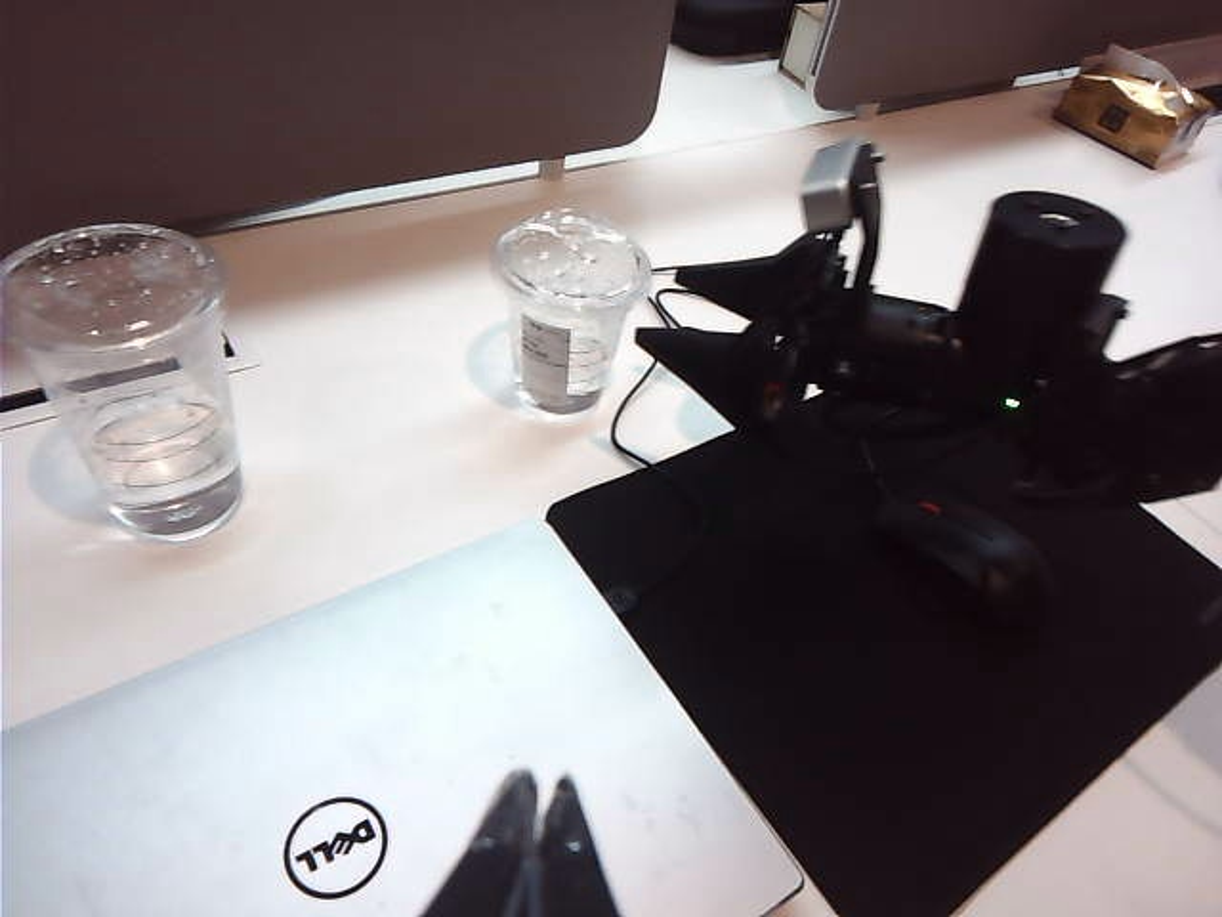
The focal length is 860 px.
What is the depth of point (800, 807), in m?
0.413
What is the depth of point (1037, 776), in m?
0.443
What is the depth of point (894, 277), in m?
0.756
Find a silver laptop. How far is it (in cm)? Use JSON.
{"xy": [228, 767], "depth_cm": 37.3}
